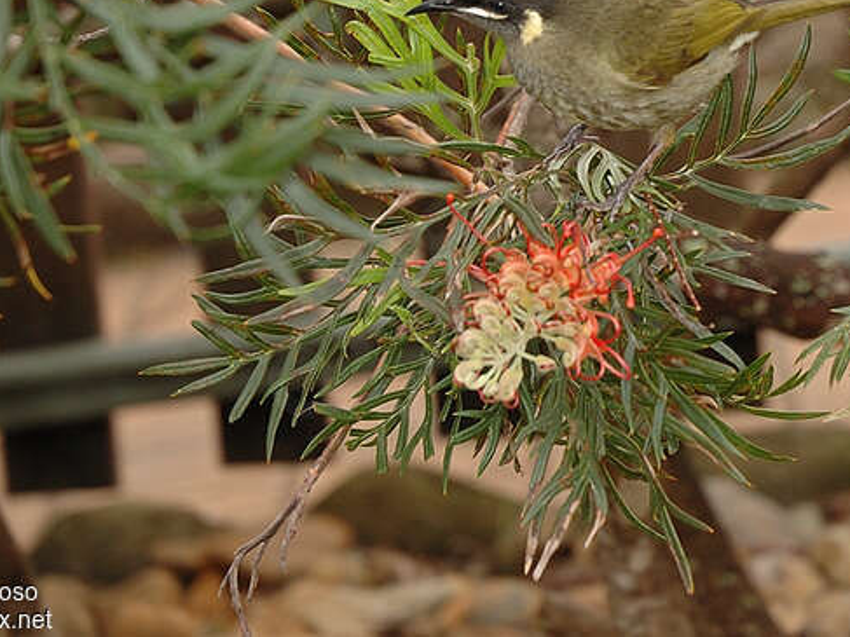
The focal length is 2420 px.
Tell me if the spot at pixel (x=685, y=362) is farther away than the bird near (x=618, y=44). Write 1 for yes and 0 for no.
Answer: 0
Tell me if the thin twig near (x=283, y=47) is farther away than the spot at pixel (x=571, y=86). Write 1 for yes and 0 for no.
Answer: 0
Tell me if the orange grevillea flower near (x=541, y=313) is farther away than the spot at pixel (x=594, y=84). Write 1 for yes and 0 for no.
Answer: 0
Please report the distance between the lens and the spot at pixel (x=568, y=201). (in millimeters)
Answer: 945 millimeters
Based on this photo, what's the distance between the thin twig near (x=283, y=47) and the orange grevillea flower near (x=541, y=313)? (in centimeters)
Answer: 13.5 centimeters
